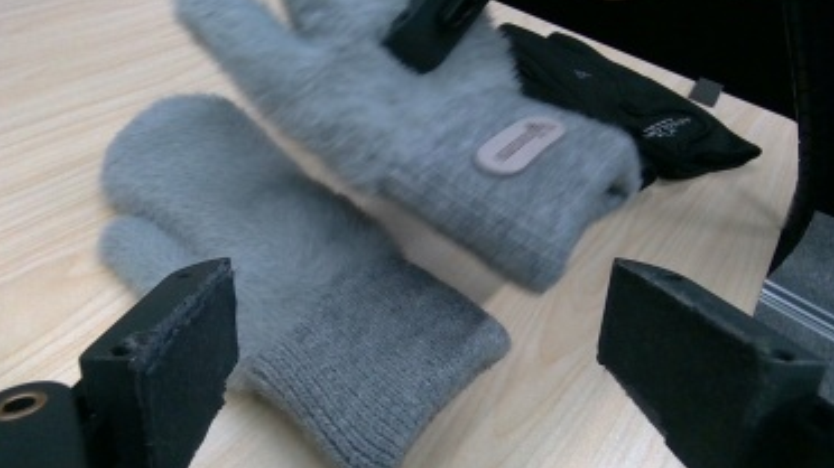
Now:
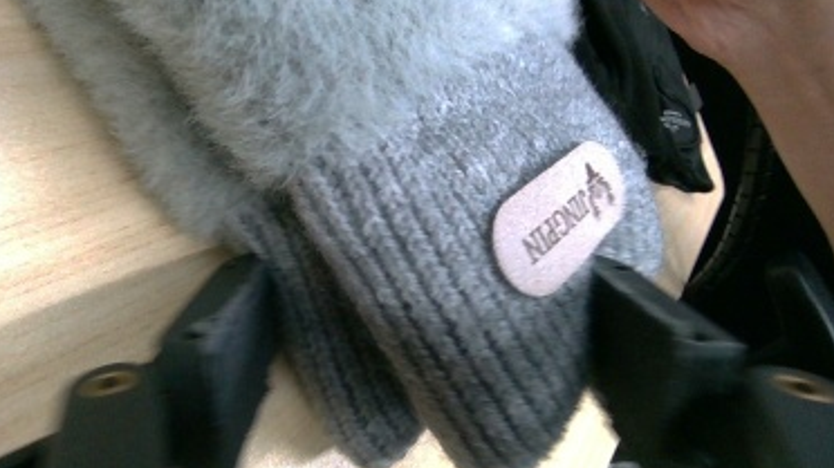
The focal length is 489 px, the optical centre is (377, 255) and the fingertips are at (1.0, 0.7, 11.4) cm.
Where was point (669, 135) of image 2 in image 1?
[668, 140]
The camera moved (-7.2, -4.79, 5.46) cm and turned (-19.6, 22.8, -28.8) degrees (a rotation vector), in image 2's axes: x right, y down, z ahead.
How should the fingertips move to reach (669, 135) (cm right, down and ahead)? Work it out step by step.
In image 1: (668, 140)
Lens distortion: small
Without the rotation = (668, 140) rotated by (19.6, -22.8, 28.8) degrees = (521, 89)
Shift in x = 521 − 669 = -148 px
Pixels from centre = 521 − 377 = 144 px
Depth = (focal length × move right − pixels from centre × move ahead) / shift = (489 × (-7.2) − 144 × 5.46) / (-148) = (-3520.8 − 786.24) / (-148) = -4307.04 / (-148) = 29.1 cm
Right of the camera ≈ 17.6 cm
Down from the camera ≈ -7.2 cm
Offset = (right, down, depth) − fingertips = (17.6, -7.2, 29.1) − (1.0, 0.7, 11.4) = (16.6, -7.9, 17.7) cm
Between the fingers? no
